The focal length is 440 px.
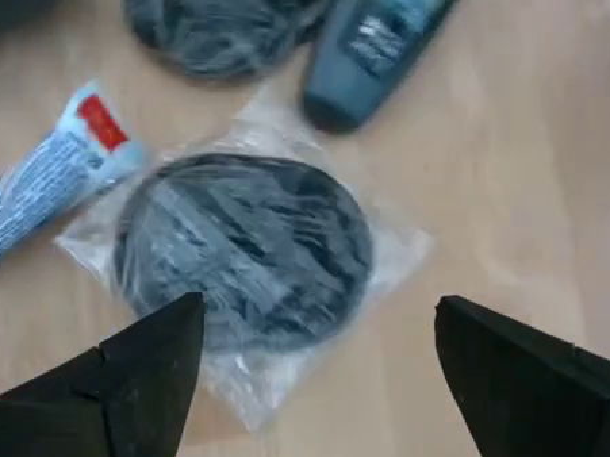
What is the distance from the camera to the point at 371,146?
18.7cm

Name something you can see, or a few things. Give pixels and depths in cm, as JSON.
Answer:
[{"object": "wrapped dark tin", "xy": [246, 253], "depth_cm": 15.3}, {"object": "dark bottle", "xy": [373, 45], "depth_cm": 16.3}]

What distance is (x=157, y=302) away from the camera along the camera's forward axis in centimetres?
14.6

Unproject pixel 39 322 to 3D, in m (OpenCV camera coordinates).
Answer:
(-0.093, 0.033, 0.146)

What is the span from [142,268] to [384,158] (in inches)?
4.21

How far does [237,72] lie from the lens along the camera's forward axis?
16.9 centimetres

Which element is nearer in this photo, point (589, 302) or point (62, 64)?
point (62, 64)

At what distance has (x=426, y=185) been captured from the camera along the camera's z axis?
19.0 cm

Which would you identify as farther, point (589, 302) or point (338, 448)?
point (589, 302)

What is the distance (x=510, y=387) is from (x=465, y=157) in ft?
0.454

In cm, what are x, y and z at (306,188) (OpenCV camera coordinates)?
(0.0, -1.5, 16.2)

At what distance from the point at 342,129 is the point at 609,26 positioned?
157 mm

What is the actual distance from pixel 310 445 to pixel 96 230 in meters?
0.112

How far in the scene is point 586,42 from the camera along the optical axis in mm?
224

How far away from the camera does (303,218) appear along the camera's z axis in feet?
0.521

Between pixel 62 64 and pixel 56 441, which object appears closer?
pixel 56 441

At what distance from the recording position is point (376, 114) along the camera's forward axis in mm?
190

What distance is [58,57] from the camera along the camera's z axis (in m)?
0.163
